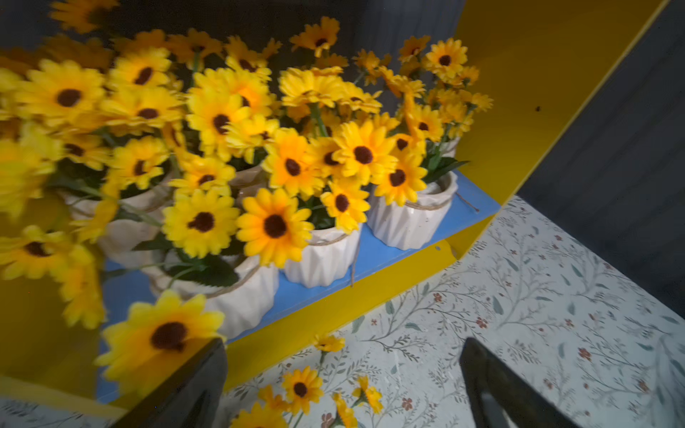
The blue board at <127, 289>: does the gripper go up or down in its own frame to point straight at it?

down

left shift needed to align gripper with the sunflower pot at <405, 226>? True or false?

false

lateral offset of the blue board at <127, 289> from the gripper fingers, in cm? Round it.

20 centimeters left

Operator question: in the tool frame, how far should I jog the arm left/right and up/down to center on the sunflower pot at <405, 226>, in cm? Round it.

7 centimeters right, 4 centimeters down

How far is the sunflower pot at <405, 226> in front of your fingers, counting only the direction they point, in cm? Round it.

16 centimeters

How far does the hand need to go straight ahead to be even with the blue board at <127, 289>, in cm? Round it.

10 centimeters

